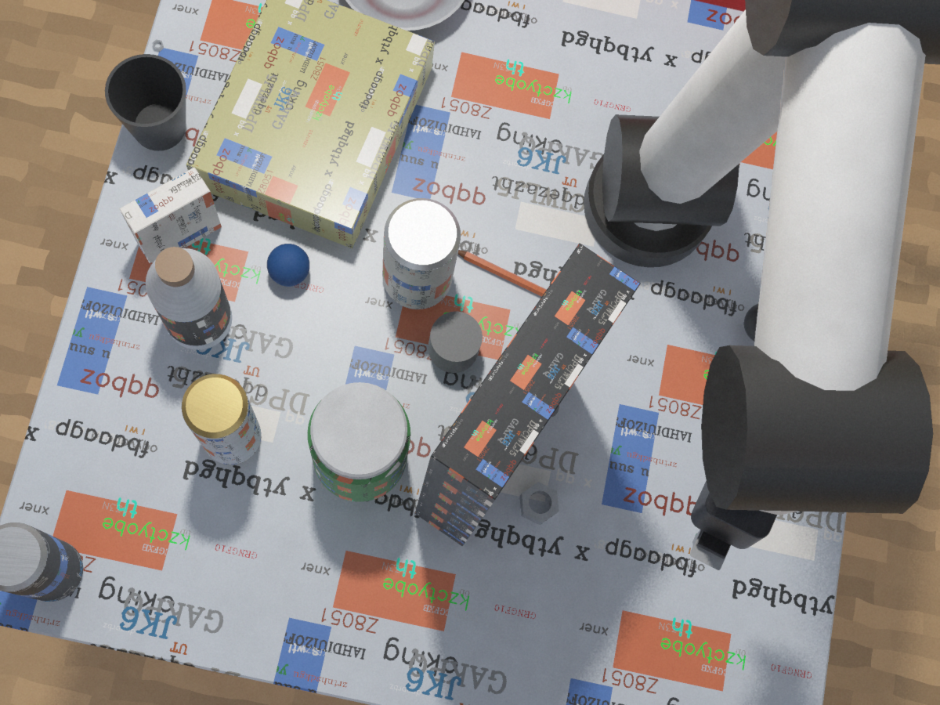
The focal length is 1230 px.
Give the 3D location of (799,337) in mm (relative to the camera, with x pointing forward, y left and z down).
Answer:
(677, -181, -8)

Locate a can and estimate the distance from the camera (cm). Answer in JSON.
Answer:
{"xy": [222, 418], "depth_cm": 98.7}

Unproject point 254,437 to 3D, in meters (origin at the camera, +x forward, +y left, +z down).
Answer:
(1.075, 0.187, 0.074)

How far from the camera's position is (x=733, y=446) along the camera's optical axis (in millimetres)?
692

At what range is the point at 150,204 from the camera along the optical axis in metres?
1.074

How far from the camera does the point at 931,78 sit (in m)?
2.220

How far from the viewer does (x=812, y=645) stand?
111.2cm

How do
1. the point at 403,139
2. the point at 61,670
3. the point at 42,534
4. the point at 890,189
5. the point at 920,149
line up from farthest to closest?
the point at 920,149 → the point at 61,670 → the point at 403,139 → the point at 42,534 → the point at 890,189

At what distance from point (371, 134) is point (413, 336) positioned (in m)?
0.192

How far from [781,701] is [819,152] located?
0.611 metres

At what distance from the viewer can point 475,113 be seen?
4.000 feet

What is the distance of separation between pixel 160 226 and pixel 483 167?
0.317 m

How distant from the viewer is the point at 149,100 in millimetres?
1183

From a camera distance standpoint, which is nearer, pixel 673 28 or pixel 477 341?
pixel 477 341

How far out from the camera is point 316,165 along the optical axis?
1.134 meters

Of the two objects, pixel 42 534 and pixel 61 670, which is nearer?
pixel 42 534

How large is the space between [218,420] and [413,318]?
0.244m

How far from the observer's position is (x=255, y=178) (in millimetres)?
1126

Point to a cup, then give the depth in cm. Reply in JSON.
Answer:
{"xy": [149, 100], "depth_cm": 118.3}
